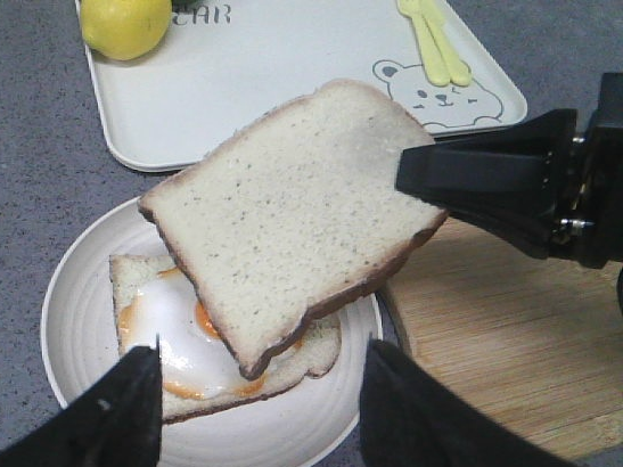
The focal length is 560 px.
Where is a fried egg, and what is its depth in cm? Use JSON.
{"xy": [165, 312], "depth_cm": 32.4}
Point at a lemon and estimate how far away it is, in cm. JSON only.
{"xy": [123, 29], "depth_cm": 44.2}
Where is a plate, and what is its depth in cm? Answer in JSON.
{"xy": [254, 444], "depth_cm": 31.2}
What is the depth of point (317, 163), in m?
0.276
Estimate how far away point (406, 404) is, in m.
0.092
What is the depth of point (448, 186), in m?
0.255
